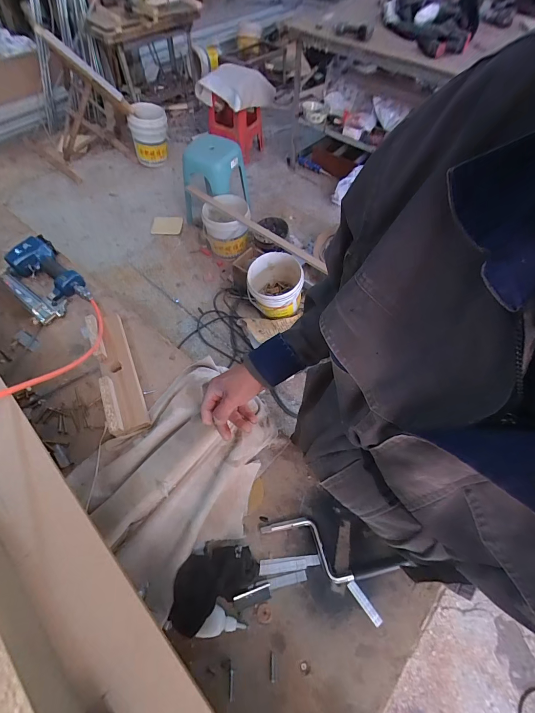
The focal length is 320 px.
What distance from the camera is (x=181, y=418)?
59.7cm

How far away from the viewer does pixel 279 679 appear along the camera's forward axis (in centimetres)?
44.4

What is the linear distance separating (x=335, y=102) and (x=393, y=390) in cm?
256.0

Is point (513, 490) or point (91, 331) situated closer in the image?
point (513, 490)

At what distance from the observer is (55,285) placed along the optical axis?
77.3 centimetres

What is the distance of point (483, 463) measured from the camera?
0.18 m

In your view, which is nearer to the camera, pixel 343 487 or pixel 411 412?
pixel 411 412

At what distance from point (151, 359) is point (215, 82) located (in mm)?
2374

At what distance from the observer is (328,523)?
1.782 ft

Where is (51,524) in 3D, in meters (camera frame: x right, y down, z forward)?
(-0.238, 0.185, 0.350)

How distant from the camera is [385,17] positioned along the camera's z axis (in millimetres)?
1835

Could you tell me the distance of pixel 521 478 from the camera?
0.16m

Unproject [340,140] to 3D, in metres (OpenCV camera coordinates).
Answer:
(0.525, -1.565, 2.300)

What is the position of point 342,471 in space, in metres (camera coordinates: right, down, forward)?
(0.104, 0.160, 0.445)

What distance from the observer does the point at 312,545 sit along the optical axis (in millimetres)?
526

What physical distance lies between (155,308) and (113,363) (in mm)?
1313

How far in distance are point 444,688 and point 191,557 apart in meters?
1.24

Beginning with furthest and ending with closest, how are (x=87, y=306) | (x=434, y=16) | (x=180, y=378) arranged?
1. (x=434, y=16)
2. (x=87, y=306)
3. (x=180, y=378)

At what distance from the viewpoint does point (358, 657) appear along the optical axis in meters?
0.45

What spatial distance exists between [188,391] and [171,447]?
11.9cm

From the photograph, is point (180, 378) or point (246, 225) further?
point (246, 225)

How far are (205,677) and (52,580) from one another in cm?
28.1

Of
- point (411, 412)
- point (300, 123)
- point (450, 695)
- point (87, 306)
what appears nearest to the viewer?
point (411, 412)
